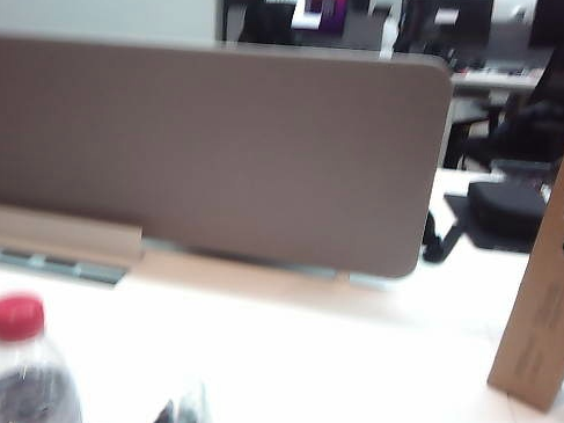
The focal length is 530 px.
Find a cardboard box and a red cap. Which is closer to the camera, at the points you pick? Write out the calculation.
Cardboard box: pixel (550, 314), depth ≈ 54.3 cm
Red cap: pixel (15, 315), depth ≈ 30.3 cm
Depths: 30.3 < 54.3
Answer: red cap
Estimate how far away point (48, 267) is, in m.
0.829
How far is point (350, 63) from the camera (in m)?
0.669
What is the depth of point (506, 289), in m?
0.828
